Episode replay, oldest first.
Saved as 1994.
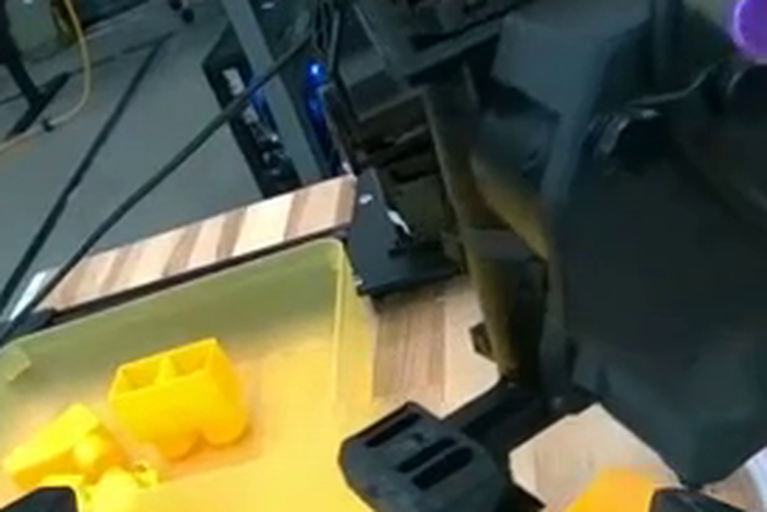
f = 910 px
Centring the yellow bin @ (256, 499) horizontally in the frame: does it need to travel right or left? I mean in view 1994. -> right
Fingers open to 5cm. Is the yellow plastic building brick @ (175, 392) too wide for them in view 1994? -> yes
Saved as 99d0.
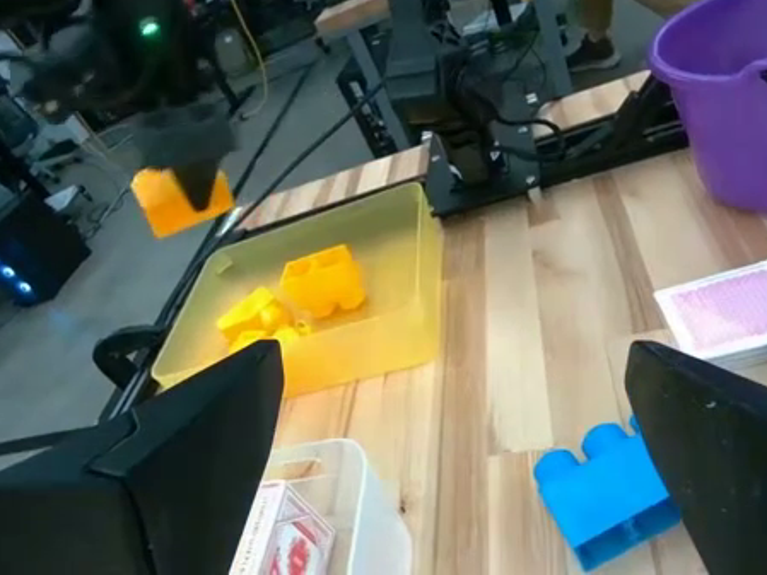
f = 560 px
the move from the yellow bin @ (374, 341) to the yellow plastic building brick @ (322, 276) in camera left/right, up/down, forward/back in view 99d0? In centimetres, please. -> 5.4cm left, then 5.0cm up, then 8.1cm forward
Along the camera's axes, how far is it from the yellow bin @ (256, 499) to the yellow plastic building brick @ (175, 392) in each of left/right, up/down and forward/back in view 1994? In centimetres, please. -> 4.9cm left, then 5.0cm up, then 8.1cm forward
